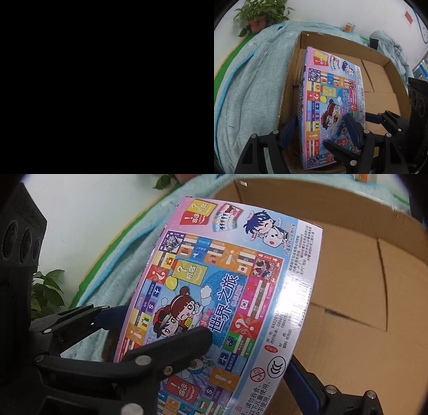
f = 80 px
What depth does the camera see the spot at pixel x=341, y=87 at? I need it in centimetres. A rough figure will do. Digits only.
14
What depth does the camera see the board game box at x=331, y=102 at? I need it in centimetres. A rough figure will do. Digits only.
12
What depth does the camera see the spot at pixel x=383, y=70 at? I need it in centimetres. A rough figure will do. Digits only.
35
